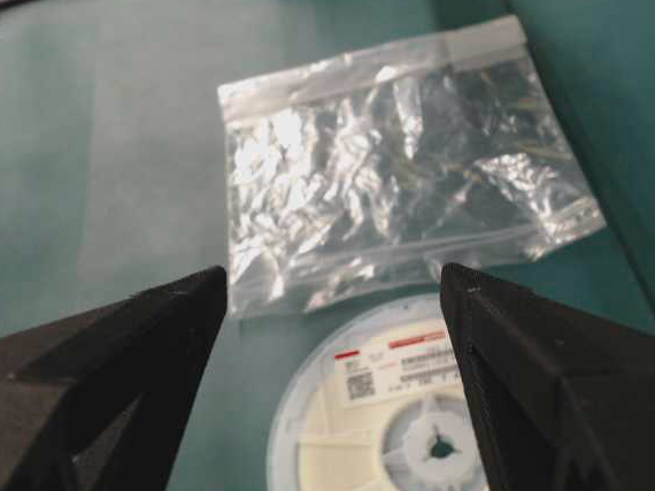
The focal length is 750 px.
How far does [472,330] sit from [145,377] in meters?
0.054

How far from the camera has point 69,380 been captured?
0.090 meters

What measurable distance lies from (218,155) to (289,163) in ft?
0.185

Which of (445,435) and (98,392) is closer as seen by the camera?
(98,392)

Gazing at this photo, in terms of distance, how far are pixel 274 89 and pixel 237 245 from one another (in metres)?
0.141

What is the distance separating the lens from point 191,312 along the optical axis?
0.435 feet

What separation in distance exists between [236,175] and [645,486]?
0.460m

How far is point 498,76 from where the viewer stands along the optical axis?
51.5 centimetres

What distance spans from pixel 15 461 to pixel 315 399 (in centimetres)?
32.8

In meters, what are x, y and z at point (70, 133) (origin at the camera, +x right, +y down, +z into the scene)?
(-0.201, -0.087, 0.586)

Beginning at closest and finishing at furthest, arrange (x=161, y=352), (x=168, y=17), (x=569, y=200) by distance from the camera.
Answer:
(x=161, y=352) < (x=569, y=200) < (x=168, y=17)

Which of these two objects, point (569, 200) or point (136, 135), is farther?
point (136, 135)

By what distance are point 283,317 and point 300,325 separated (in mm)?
13

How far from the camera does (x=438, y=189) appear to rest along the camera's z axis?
470mm

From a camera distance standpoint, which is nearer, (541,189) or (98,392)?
(98,392)

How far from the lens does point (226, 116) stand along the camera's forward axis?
1.822 feet

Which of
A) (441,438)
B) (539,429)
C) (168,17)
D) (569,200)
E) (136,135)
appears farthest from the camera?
(168,17)

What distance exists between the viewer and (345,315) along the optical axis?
43.5 centimetres

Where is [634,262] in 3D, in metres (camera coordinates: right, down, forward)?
(0.170, 0.010, 0.412)

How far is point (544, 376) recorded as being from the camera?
90 mm

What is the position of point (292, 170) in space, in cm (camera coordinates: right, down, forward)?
(-2.4, -5.1, 50.8)

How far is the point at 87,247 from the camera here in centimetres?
51.1

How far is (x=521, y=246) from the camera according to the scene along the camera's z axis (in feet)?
1.424
